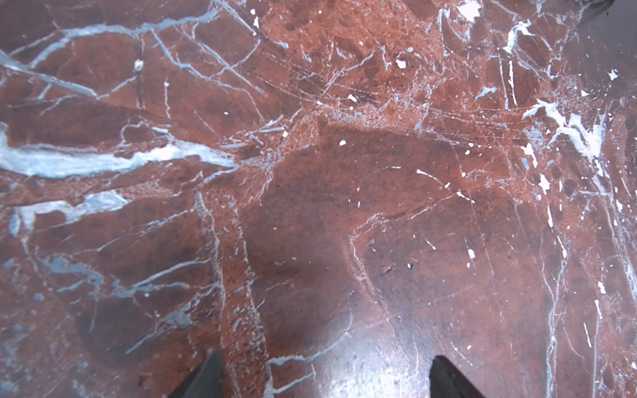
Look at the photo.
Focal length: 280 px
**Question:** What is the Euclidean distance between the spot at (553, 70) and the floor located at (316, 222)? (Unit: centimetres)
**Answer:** 22.5

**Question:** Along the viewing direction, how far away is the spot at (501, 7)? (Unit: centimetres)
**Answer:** 21.4

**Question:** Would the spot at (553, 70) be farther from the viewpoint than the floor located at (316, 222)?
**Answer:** yes

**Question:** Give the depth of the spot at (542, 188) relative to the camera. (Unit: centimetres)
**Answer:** 19.4

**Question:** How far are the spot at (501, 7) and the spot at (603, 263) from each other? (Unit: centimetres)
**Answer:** 19.1

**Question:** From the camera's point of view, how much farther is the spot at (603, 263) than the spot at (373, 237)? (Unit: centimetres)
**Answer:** 5.1

